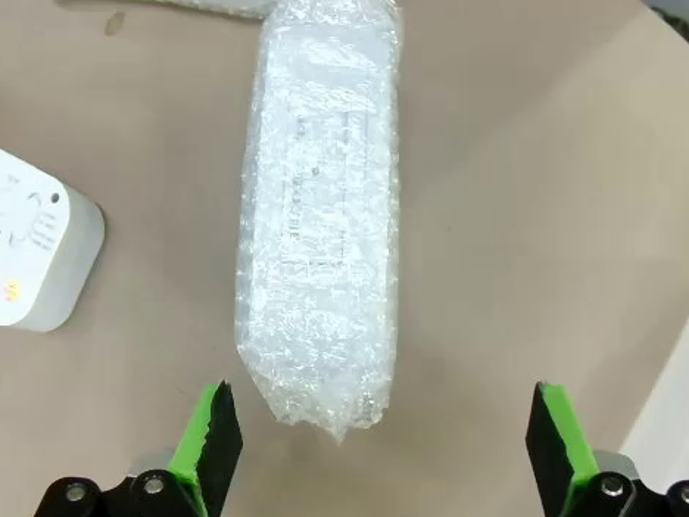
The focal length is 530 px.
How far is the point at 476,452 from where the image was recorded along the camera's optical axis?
249 mm

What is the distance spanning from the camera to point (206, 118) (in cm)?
26.1

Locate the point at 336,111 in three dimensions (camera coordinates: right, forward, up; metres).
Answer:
(-0.003, 0.185, 0.052)

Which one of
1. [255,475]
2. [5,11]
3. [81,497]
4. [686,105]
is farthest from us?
[686,105]

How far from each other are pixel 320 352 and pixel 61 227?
0.399 feet

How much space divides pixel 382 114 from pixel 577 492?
13.9 centimetres

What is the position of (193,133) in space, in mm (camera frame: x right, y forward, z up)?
(-77, 259, 63)

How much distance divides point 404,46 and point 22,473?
1.009 ft

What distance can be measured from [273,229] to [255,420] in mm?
109

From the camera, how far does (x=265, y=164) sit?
0.597ft

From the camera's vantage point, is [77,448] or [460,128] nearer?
[77,448]

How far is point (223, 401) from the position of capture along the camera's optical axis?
132 millimetres

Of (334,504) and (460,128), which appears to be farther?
(460,128)

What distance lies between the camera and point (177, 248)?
0.251 m

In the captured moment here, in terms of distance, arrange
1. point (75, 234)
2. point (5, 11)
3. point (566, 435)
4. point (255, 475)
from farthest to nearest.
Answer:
point (5, 11) > point (255, 475) > point (75, 234) > point (566, 435)

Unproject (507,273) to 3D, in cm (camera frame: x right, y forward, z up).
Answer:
(8.2, 26.3, -0.8)

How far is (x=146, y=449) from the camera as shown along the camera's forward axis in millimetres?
236

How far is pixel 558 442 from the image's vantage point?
4.35 inches

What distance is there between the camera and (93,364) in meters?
0.240

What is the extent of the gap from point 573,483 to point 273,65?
6.48 inches

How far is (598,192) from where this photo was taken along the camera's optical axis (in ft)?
0.900

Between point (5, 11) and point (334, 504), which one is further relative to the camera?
point (5, 11)

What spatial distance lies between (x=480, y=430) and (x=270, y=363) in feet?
0.428
